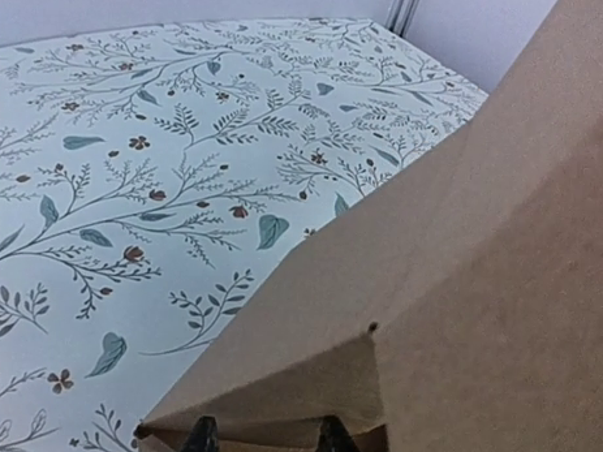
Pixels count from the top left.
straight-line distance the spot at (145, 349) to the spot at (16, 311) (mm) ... 73
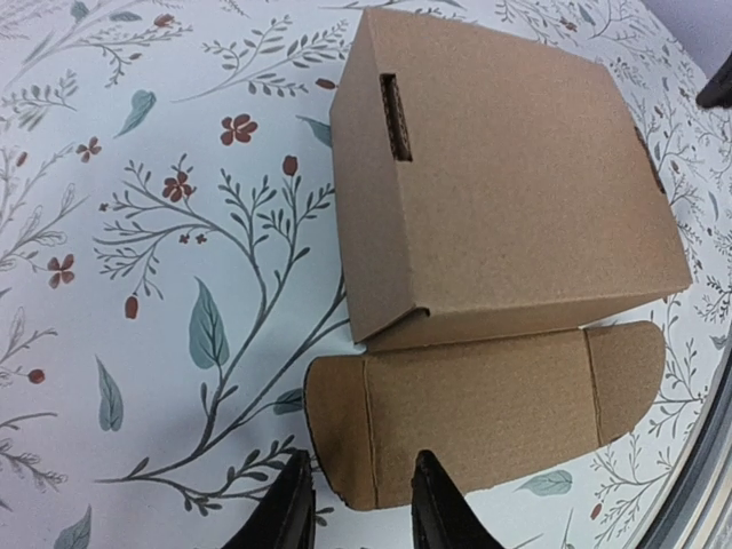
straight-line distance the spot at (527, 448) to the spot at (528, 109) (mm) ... 127
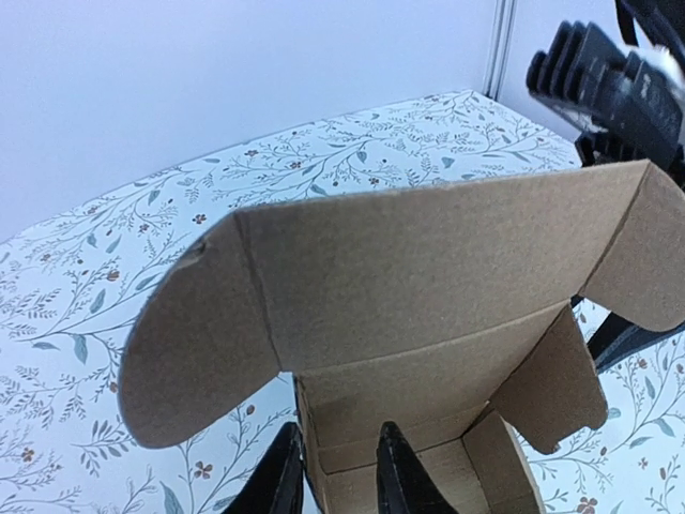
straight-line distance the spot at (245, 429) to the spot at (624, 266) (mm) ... 245
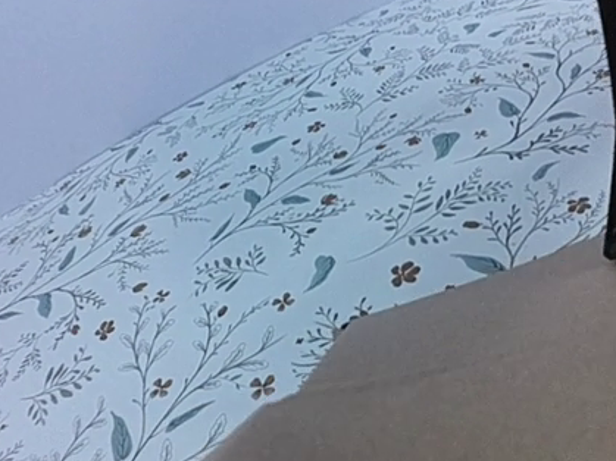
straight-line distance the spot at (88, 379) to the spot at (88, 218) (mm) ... 212
